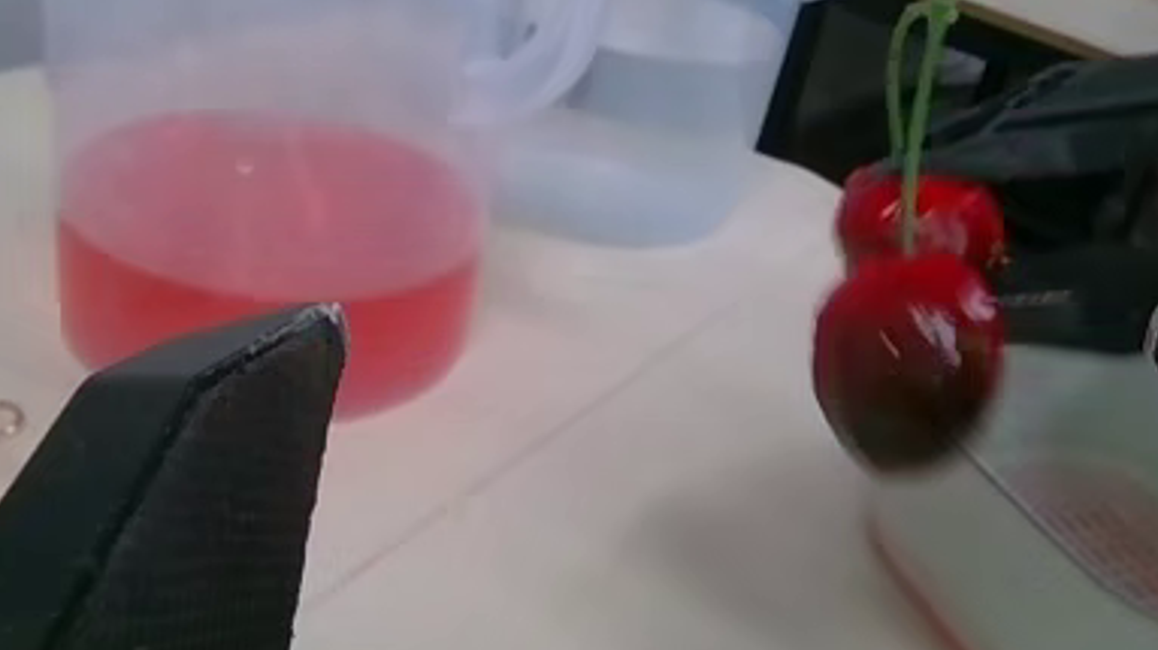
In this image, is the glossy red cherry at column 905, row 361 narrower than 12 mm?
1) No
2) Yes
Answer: 1) No
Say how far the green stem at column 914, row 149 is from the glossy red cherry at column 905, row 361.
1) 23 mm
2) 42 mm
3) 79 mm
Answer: 2) 42 mm
